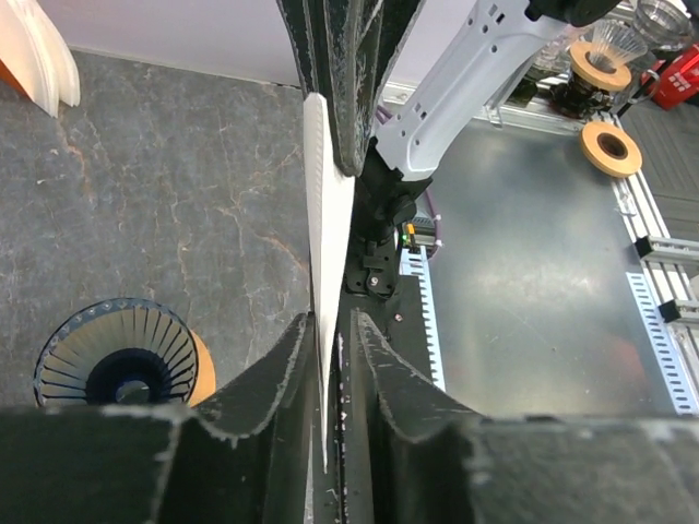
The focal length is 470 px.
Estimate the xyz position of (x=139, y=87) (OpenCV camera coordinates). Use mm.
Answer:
(-295, -245, 651)

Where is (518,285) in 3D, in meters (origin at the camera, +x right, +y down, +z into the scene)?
(0.235, 0.033, 0.665)

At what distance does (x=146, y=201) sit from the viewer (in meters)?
0.570

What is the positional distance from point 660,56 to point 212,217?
834 millimetres

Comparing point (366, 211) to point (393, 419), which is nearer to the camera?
point (393, 419)

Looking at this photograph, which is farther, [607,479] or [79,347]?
[79,347]

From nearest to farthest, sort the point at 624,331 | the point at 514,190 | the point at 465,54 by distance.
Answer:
the point at 465,54 < the point at 624,331 < the point at 514,190

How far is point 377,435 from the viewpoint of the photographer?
6.5 cm

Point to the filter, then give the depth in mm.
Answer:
(329,218), 147 mm

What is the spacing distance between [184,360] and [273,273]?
256 millimetres

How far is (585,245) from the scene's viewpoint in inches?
29.25

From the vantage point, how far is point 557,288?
68.3cm

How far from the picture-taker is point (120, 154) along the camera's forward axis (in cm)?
59.1

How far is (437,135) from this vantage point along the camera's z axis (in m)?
0.469

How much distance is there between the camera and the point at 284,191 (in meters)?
0.636

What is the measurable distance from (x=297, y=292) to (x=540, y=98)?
637 mm

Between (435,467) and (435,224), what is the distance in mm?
640

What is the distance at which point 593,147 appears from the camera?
2.713 ft
